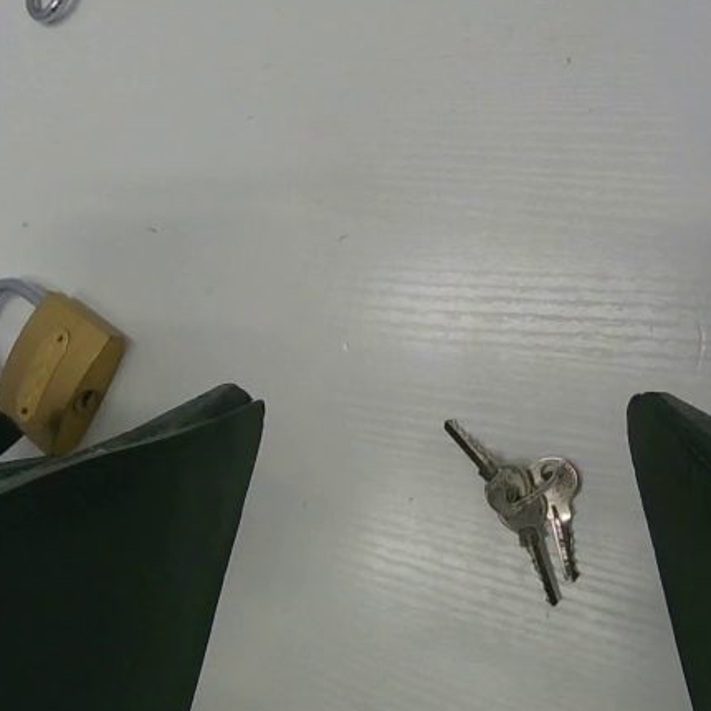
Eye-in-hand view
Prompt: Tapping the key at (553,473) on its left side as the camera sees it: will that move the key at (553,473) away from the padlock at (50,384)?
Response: Yes

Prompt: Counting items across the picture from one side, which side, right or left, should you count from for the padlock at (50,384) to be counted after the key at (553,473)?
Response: Right

